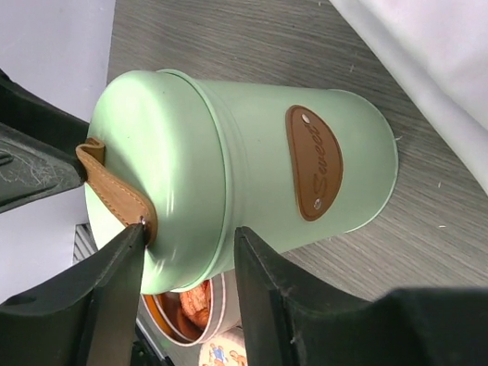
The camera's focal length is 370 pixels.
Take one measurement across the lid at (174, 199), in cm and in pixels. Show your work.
Actual size ≈ 9.6 cm
Edges: (131, 71), (202, 280)
Size in the image = √((202 - 131)² + (280 - 71)²) = 221 px
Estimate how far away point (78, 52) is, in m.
0.558
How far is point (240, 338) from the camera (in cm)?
35.2
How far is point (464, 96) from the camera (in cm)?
18.0
